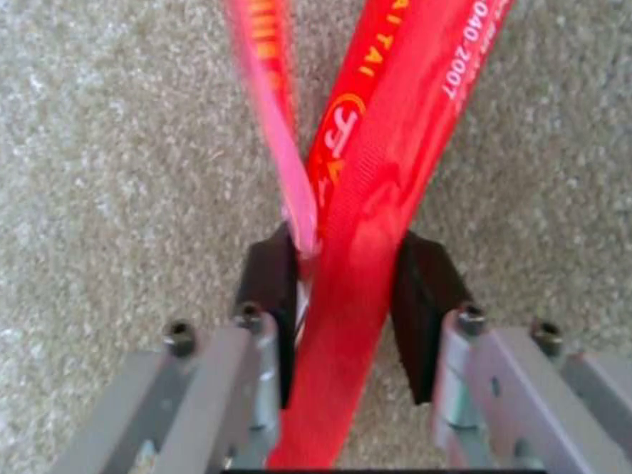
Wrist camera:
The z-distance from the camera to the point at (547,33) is 131 mm.
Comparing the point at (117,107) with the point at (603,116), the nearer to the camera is the point at (603,116).
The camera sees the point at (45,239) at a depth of 167 mm.
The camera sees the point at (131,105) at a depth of 161 mm.
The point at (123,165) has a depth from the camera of 160 mm.
